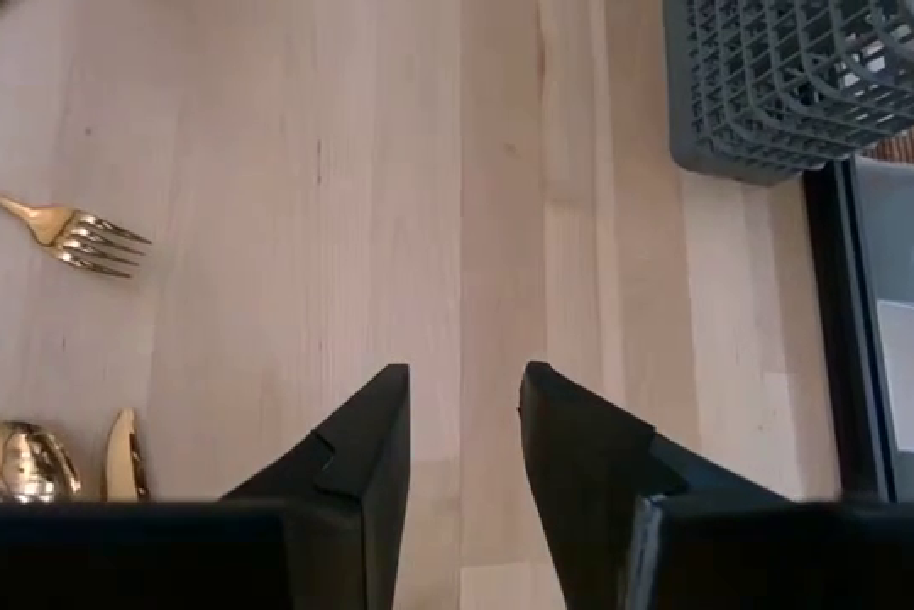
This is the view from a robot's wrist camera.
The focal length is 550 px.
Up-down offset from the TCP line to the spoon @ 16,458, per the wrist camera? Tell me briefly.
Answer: Estimate: 2.7 inches down.
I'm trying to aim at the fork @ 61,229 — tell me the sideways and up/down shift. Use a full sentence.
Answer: 6.3 inches to the left and 0.2 inches up should do it.
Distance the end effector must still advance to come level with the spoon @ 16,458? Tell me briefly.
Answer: 2.9 inches more.
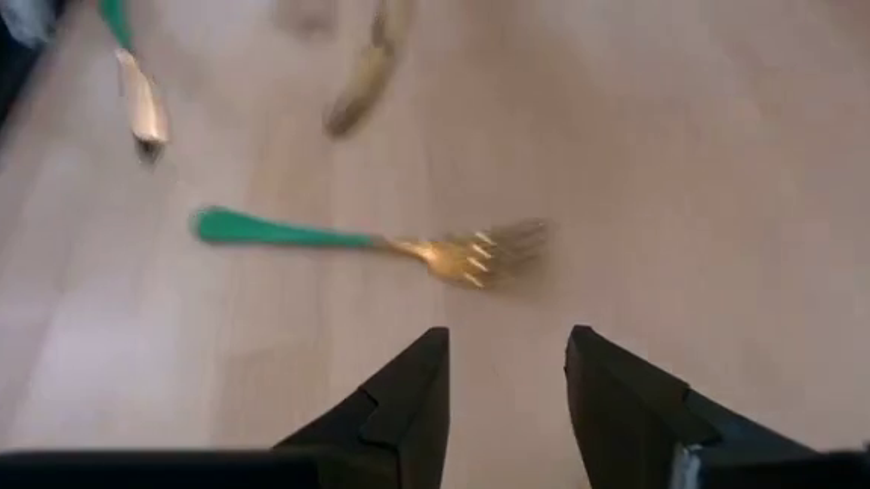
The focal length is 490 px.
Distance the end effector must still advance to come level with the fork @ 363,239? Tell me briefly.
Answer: 4.1 inches more.
